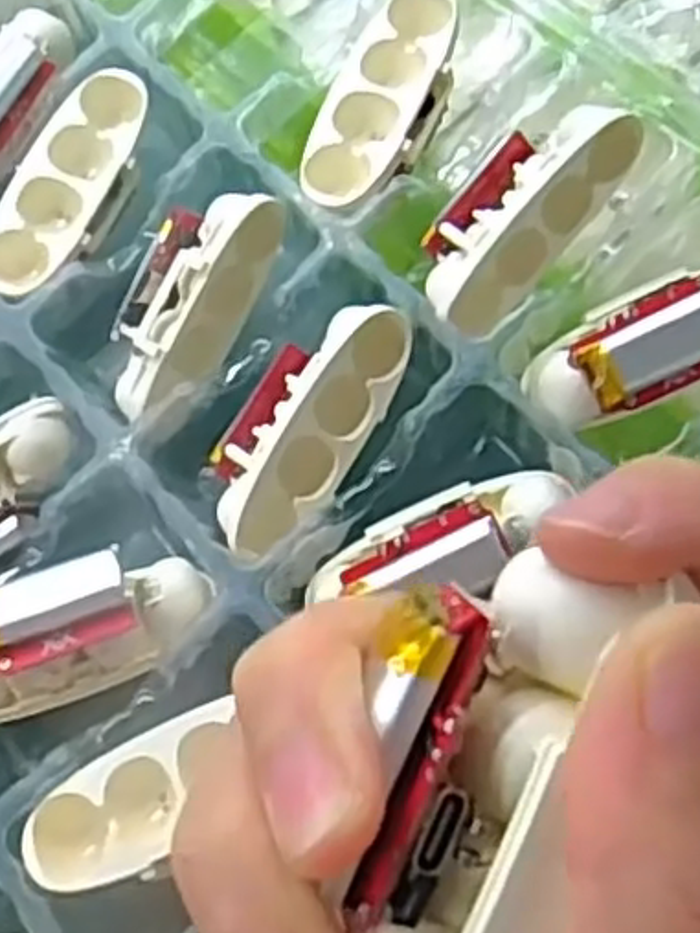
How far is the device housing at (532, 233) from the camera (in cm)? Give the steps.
Edges: (623, 109), (442, 320)
True size ≈ 6.7 cm
Size in the image = √((623 − 442)² + (320 − 109)²) = 278 px
Focal length ≈ 1120 px
Depth = focal length × true size / size in the image = 1120 × 6.7 / 278 = 27.0 cm
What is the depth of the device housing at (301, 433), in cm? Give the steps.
Edges: (411, 324), (219, 529)
True size ≈ 6.4 cm
Size in the image = √((411 − 219)² + (529 − 324)²) = 281 px
Depth = focal length × true size / size in the image = 1120 × 6.4 / 281 = 25.5 cm
